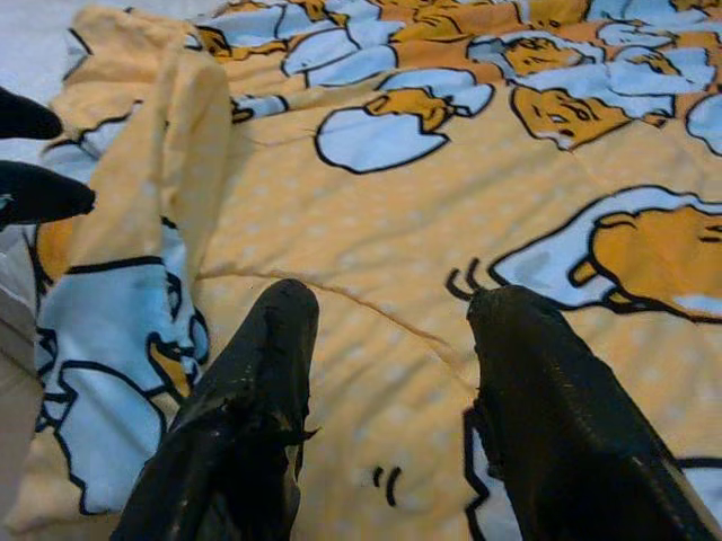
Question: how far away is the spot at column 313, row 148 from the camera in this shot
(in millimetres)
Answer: approx. 429 millimetres

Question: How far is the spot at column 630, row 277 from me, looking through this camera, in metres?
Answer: approx. 0.302 metres

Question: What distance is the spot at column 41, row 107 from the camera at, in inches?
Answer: approx. 10.0 inches

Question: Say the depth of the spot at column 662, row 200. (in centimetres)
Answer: approx. 35.6 centimetres

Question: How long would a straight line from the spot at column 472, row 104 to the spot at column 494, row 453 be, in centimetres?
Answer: approx. 44.6 centimetres

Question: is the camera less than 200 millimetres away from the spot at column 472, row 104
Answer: no

